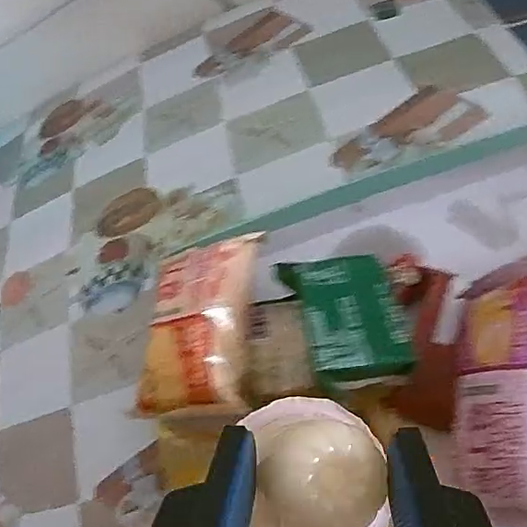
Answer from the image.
When the pink packet at <516, 335> is dragged toward the photo's centre, which side of it trails, right or left?
Answer: Right
If a line-scan sensor read this frame column by column starting from the left edge, which would it capture first, the pink packet at <516, 335> or the green packet at <357, 332>?
Answer: The green packet
